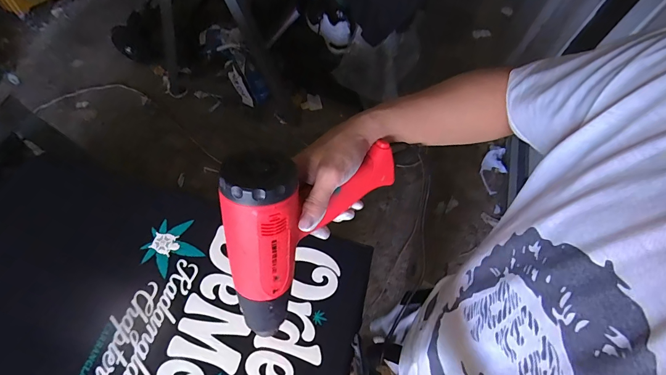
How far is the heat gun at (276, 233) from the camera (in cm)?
38.3
